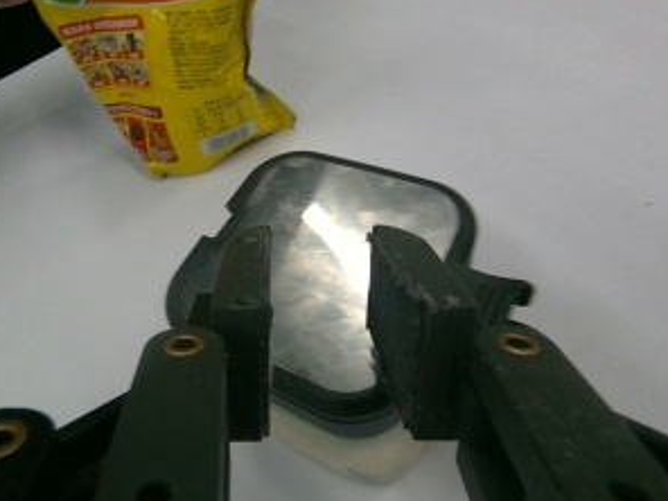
Operator: Tell me the distance from the camera to the surface at 330,208. Use metres. Round it.
Robot: Depth: 0.15 m.
Operator: Quick one: depth of the surface at 62,129, in metres? Round it.
Robot: Roughly 0.35 m from the viewpoint.
Operator: So how far away from us is the surface at 378,3 in this picture, in metres? Round it.
Robot: I'd say 0.37 m.
Operator: In three-dimensional space, how far apart are the surface at 445,335 and the surface at 91,109, in metres? Round it.
Robot: 0.37 m
Operator: Can you tell how far the surface at 445,335 is from the camera, in metres? Round it.
Robot: 0.08 m, roughly.
Operator: Determine the distance from the surface at 62,129 to the surface at 238,89. Use metres. Round it.
Robot: Somewhere around 0.18 m.
Operator: Work out how far the surface at 238,89 is from the camera's viewpoint. Use metres. Round it.
Robot: I'd say 0.26 m.
Operator: Can you measure the surface at 330,208 to the surface at 378,3, in metres? Round it.
Robot: Approximately 0.28 m.
